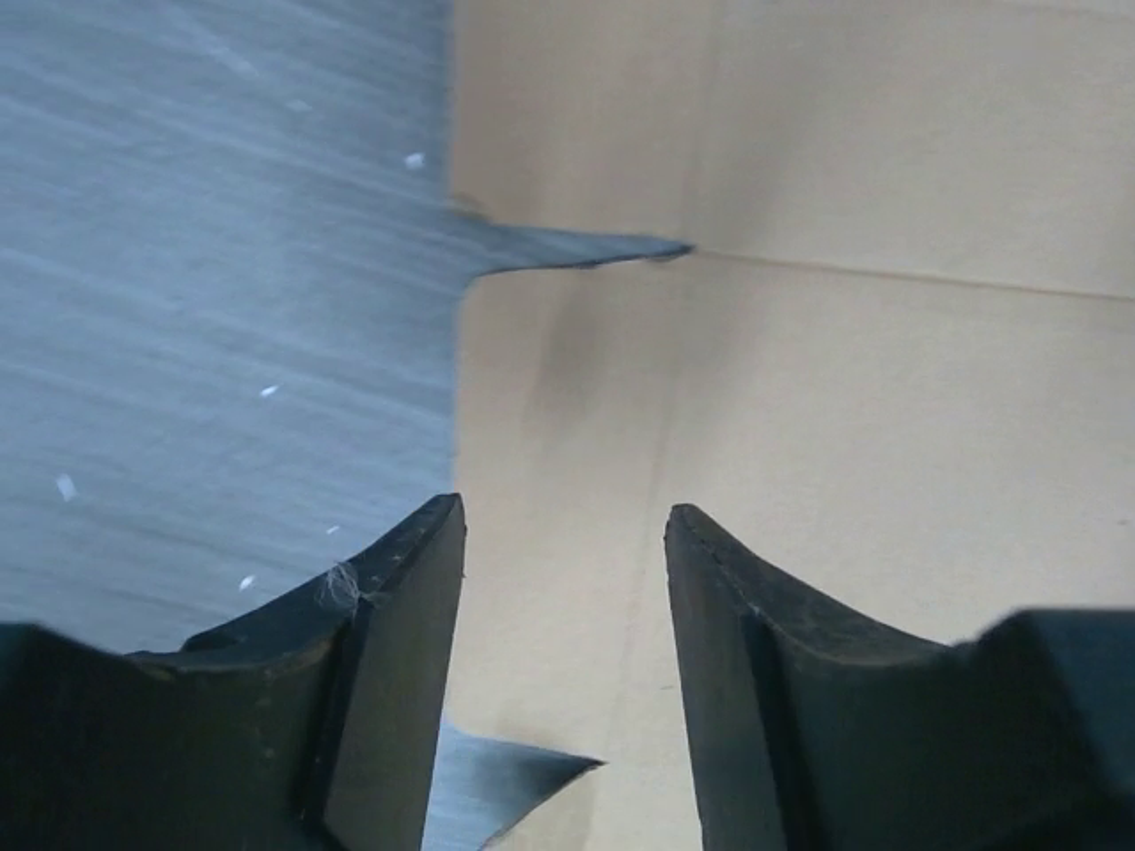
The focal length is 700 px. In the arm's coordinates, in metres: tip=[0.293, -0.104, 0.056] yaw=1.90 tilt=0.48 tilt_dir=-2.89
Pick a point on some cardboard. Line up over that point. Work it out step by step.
Cardboard: at (880, 373)
Where the gripper would land: (552, 424)
Offset right in the picture ~ 0.089 m
Offset up in the picture ~ 0.016 m
Picture right, in the arm's axes = (cos(yaw), sin(yaw)) = (cos(1.90), sin(1.90)) = (-0.323, 0.946)
Picture up, in the arm's axes = (-sin(yaw), cos(yaw)) = (-0.946, -0.323)
Move = offset right * picture right + offset up * picture up = 0.089 * (-0.323, 0.946) + 0.016 * (-0.946, -0.323) = (-0.044, 0.079) m
New position = tip + move = (0.293, -0.104) + (-0.044, 0.079) = (0.249, -0.025) m
Length of the move = sqrt((-0.044)**2 + 0.079**2) = 0.090 m
Lined up already (within 0.02 m)? 0.090 >= 0.02, so no
